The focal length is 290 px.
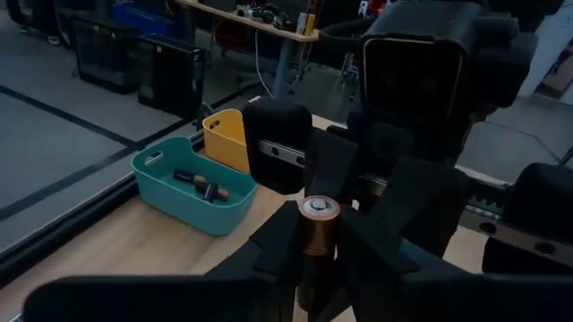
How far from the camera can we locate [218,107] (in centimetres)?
250.5

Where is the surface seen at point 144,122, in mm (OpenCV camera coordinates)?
(-1062, -304, 2132)

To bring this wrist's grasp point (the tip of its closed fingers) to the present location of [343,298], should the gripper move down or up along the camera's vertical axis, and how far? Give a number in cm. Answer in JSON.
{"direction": "down", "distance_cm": 3.2}

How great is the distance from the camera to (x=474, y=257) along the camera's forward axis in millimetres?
428

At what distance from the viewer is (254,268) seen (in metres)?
0.06

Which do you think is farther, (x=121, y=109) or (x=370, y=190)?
(x=121, y=109)

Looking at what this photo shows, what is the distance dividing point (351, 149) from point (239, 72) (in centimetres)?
346.9

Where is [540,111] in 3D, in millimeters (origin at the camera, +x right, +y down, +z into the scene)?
(3938, -826, 4484)

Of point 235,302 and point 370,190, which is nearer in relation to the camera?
point 235,302

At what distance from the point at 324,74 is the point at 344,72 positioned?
12.87 inches

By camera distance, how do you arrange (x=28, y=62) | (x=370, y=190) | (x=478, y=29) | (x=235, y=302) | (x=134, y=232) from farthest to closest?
1. (x=28, y=62)
2. (x=134, y=232)
3. (x=370, y=190)
4. (x=478, y=29)
5. (x=235, y=302)

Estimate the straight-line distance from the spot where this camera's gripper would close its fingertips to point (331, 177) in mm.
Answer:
31

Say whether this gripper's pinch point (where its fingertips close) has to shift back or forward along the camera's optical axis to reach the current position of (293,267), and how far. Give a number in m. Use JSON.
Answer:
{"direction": "back", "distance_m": 0.029}

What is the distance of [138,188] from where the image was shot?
36.4cm

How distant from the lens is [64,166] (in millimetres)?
1583

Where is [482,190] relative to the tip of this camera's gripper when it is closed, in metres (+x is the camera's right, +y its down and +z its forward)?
(0.078, -0.007, 0.021)

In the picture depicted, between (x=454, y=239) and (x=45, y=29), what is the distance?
4033mm

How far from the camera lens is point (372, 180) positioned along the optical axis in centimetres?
15.3

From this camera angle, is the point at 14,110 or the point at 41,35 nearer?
the point at 14,110

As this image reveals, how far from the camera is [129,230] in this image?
0.34 meters

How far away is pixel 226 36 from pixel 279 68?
3.408 ft

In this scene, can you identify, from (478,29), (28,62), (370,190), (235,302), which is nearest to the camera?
(235,302)

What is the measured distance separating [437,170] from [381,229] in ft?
0.18

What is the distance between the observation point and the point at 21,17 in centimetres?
298.5

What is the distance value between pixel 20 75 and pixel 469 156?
3.92 m

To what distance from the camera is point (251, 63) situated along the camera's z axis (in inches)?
135.96

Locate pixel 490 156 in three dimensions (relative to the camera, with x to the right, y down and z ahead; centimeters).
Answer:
(196.1, -7.9, 279.4)
